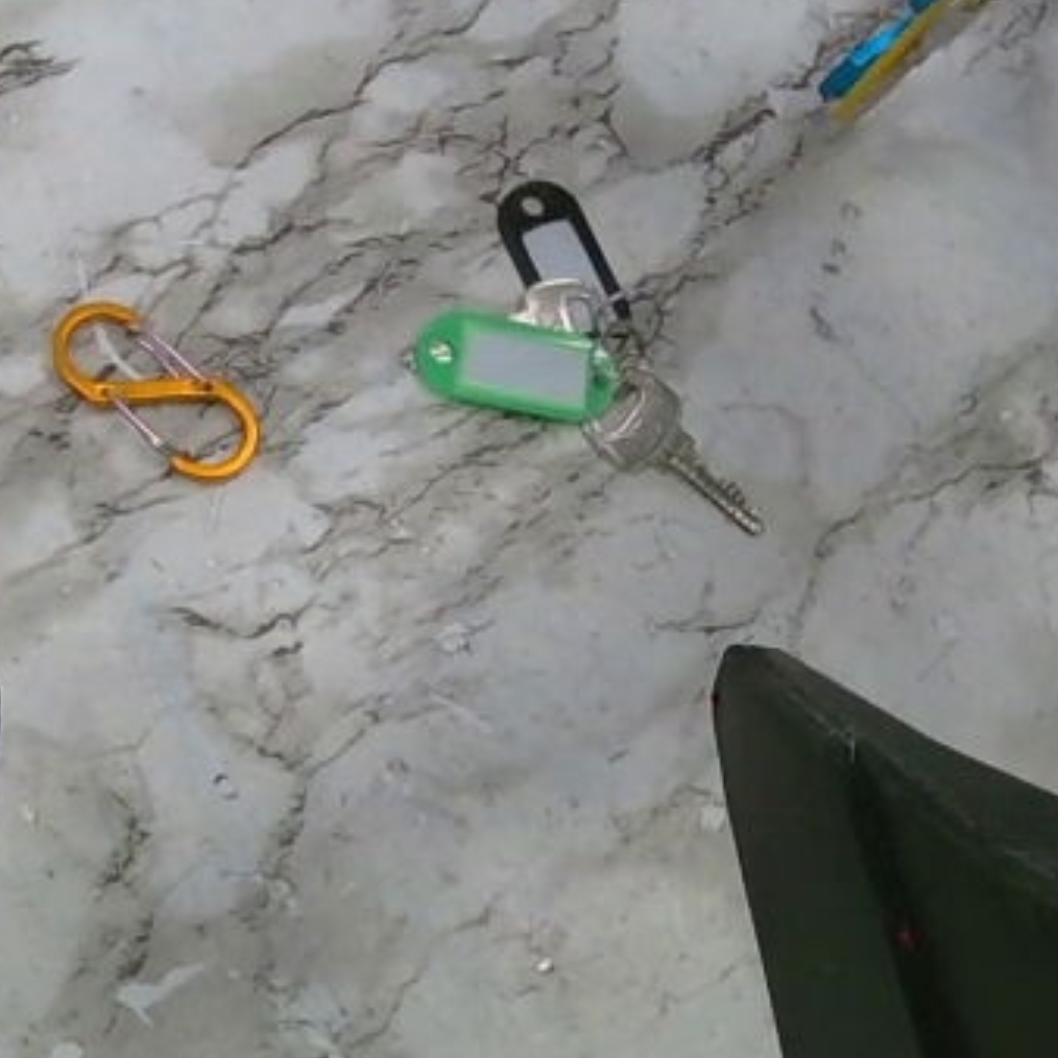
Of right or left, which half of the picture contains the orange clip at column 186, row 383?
left
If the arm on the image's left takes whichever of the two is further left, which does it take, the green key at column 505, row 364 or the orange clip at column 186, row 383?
the orange clip
